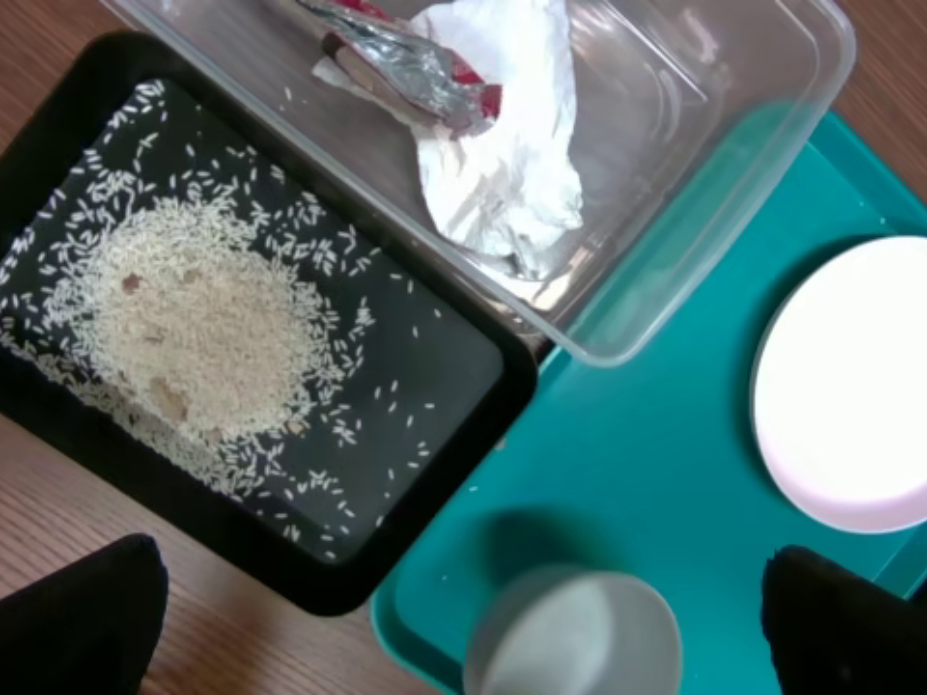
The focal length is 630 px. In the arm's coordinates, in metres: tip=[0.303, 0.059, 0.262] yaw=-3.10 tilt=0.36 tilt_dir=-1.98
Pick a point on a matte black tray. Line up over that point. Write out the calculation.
Matte black tray: pixel (420, 360)
Going straight down, the gripper lands at: (390, 348)
Error right in the image ≈ 0.017 m
Error up in the image ≈ -0.007 m
Image right, in the arm's axes = (cos(yaw), sin(yaw)) = (cos(-3.10), sin(-3.10)) = (-0.999, -0.042)
Image up, in the arm's axes = (-sin(yaw), cos(yaw)) = (0.042, -0.999)
Move = error right · image right + error up · image up = 0.017 · (-0.999, -0.042) + (-0.007) · (0.042, -0.999) = (-0.017, 0.006) m
Goal = tip + move = (0.303, 0.059) + (-0.017, 0.006) = (0.286, 0.065) m
Distance to move = √((-0.017)² + 0.006²) = 0.018 m
Lined up before moving (within 0.02 m)? 0.018 < 0.02, so yes
